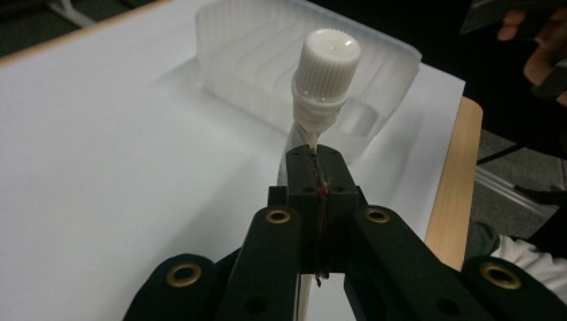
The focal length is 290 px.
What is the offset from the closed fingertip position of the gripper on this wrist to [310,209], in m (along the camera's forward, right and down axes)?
(-0.036, -0.002, 0.006)

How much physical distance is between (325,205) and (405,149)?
1.043 feet

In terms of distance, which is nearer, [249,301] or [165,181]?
[249,301]

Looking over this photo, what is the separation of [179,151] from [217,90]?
9.3 centimetres

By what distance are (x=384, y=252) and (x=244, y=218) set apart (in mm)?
222

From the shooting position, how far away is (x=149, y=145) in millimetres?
302

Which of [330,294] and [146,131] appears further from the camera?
[146,131]

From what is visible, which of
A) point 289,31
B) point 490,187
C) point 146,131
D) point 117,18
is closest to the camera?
point 146,131

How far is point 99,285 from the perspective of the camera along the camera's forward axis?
215 millimetres

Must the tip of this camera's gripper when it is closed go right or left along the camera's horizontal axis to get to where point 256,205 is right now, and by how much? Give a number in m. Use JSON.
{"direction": "left", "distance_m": 0.036}

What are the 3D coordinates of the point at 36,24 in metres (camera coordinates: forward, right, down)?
(1.461, -1.251, -0.689)

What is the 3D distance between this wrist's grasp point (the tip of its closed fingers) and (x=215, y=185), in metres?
0.188

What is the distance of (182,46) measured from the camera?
423 mm

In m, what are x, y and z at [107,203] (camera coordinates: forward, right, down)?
(0.255, -0.156, 0.038)

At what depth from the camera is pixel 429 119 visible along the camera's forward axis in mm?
406

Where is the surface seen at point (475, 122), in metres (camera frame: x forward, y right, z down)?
(0.442, 0.294, -0.059)

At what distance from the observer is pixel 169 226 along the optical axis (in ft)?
0.826

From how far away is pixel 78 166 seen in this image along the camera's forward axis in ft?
0.897

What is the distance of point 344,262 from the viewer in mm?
80

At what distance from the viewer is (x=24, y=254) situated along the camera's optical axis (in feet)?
0.720

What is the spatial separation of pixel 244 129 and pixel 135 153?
117mm

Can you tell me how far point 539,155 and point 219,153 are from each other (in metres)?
1.679

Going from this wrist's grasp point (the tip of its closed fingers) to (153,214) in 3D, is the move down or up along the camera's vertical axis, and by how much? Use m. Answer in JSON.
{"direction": "down", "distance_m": 0.040}

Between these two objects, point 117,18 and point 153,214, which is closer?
point 153,214

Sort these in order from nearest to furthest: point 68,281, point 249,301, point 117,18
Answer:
point 249,301, point 68,281, point 117,18

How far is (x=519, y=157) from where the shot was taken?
4.442 ft

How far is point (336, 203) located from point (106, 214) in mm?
243
